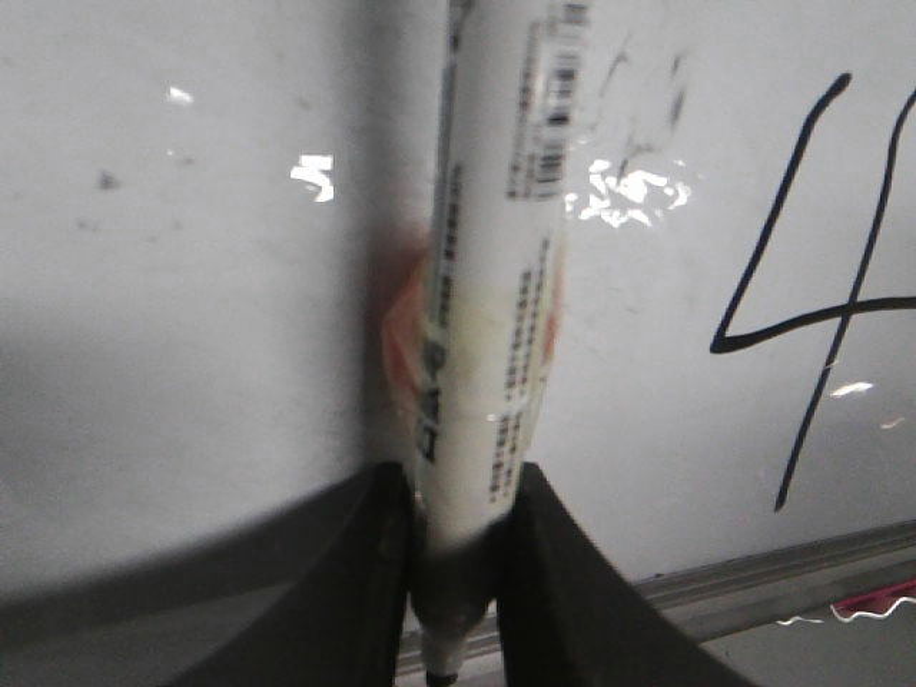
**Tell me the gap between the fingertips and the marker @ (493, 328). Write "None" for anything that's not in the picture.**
Approximately 0.042 meters.

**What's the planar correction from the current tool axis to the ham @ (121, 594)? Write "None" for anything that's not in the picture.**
None

